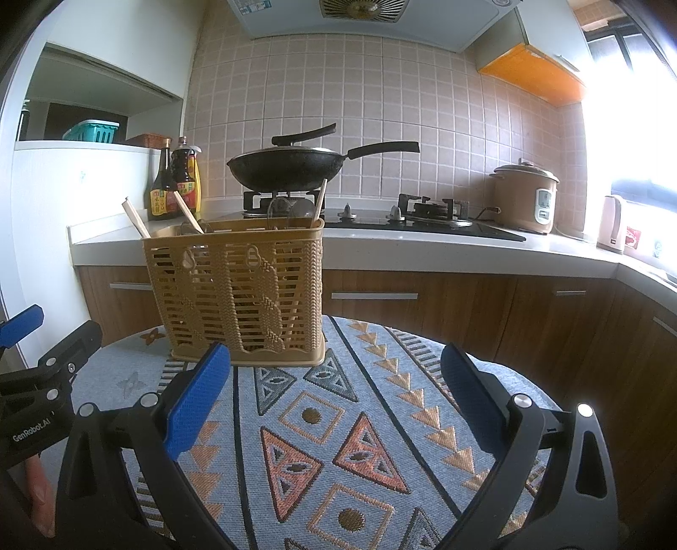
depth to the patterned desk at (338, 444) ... 174 millimeters.
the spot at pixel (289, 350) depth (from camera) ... 258 millimeters.
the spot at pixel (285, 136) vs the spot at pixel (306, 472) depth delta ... 466 millimeters.
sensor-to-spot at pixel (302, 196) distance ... 677 millimeters.
